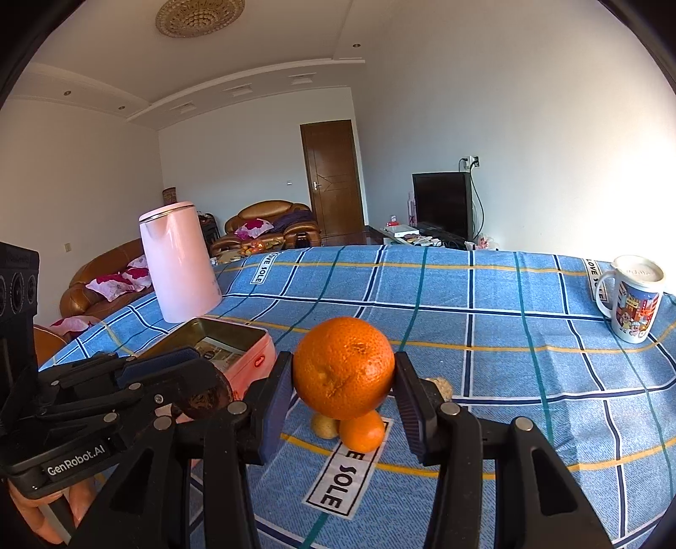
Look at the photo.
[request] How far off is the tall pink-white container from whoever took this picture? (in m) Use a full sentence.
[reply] Seen from the camera, the tall pink-white container lies at a depth of 0.407 metres.
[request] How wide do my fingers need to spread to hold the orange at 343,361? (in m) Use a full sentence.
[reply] A grasp on the orange at 343,361 requires a jaw opening of about 0.043 metres.
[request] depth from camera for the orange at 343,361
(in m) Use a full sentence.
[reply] The photo places the orange at 343,361 at a depth of 0.100 metres.
